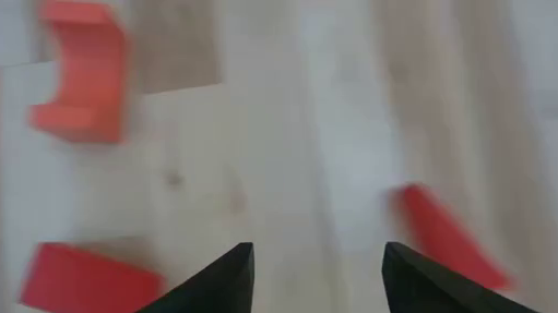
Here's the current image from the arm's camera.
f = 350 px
Q1. Which of the orange arch block at [80, 118] and the red wedge block at [449, 245] is closer to the fingertips?
a: the red wedge block
b: the orange arch block
A1. a: the red wedge block

